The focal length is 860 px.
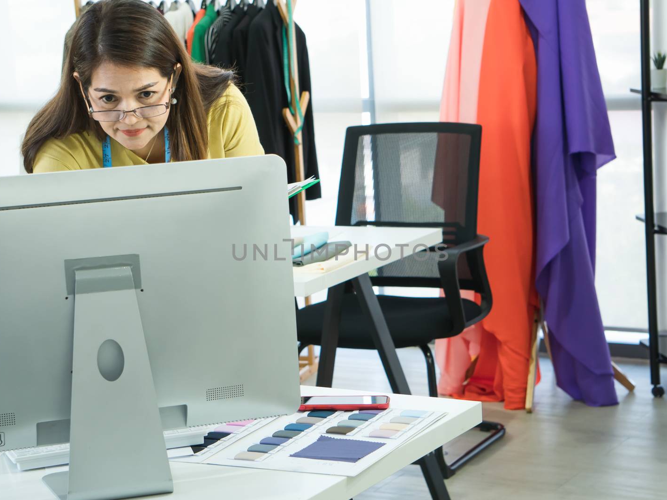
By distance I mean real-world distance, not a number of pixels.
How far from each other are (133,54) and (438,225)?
4.65ft

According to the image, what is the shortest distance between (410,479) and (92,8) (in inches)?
66.6

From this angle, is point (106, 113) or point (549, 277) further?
point (549, 277)

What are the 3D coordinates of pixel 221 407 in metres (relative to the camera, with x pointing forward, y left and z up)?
(1.21, 0.16, -0.22)

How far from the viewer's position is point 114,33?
1.78 m

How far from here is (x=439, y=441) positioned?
1312 millimetres

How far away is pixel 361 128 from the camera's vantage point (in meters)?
3.05

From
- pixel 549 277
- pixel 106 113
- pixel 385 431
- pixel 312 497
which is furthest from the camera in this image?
pixel 549 277

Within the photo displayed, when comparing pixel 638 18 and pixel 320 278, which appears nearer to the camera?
pixel 320 278

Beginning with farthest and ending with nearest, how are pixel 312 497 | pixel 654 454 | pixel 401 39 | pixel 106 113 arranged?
pixel 401 39 > pixel 654 454 > pixel 106 113 > pixel 312 497

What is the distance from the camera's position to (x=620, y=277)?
12.3 feet

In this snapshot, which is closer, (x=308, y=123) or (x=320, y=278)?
(x=320, y=278)

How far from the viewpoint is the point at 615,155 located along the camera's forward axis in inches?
127

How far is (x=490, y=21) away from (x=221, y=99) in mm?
1462

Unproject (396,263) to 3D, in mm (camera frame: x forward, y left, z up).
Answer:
(2975, -218, -47)

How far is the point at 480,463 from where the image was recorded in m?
2.77

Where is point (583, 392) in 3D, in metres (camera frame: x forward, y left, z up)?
(3.27, -0.95, -0.55)

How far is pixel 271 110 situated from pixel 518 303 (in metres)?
1.27

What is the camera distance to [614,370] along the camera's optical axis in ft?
11.1

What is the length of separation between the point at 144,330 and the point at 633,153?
9.81 ft

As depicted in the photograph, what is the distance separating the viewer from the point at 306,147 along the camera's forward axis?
375 cm

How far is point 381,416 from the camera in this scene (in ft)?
4.52

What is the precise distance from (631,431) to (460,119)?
1307 mm
